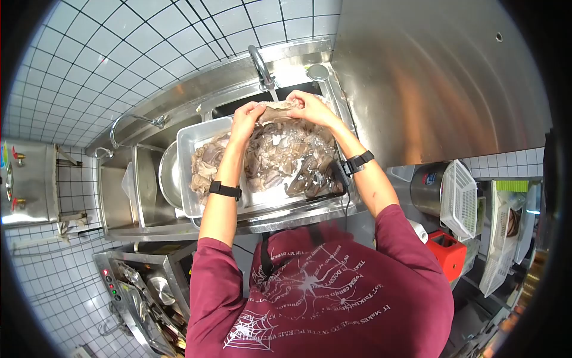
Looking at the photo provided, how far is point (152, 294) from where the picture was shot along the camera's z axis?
672 millimetres

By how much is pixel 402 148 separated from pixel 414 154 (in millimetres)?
36

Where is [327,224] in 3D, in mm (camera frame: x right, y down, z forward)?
(159, 159, 557)

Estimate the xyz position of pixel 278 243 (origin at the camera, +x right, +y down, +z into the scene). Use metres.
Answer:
(0.002, 0.196, 0.496)

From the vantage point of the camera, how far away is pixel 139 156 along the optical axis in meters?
0.756

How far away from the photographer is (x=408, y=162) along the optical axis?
14.39 inches

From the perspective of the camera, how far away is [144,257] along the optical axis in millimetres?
759

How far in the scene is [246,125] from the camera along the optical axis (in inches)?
15.72

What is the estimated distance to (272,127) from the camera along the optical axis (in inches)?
24.90

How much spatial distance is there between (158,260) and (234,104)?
0.854 meters

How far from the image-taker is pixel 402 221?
291mm

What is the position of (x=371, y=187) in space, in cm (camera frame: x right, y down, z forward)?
(20.8, 2.8, 36.8)

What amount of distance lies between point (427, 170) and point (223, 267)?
143.8cm

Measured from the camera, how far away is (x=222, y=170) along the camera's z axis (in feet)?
1.258

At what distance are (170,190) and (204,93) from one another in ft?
1.822

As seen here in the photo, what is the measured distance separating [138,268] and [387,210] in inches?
54.70

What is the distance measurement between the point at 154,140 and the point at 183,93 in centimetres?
41.8

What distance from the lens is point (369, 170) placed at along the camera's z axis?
1.220ft
